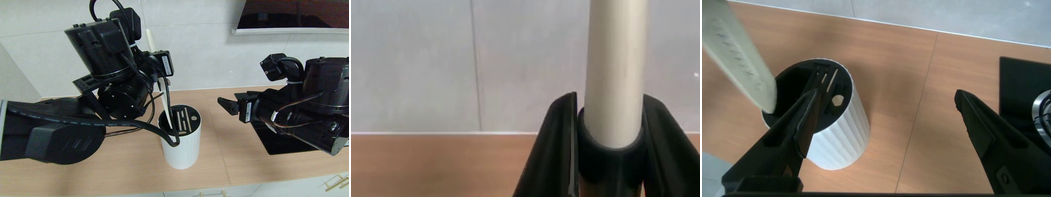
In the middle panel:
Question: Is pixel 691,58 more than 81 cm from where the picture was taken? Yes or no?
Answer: no

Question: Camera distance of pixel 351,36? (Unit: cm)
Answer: The camera sees pixel 351,36 at a depth of 57.4 cm.

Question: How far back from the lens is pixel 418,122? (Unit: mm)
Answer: The z-distance from the camera to pixel 418,122 is 691 mm.

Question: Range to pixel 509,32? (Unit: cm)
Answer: The distance between the lens and pixel 509,32 is 56.7 cm.

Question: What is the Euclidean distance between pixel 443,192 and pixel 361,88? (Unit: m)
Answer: The segment joining pixel 443,192 and pixel 361,88 has a length of 0.241 m.

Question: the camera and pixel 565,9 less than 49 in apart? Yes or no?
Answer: yes

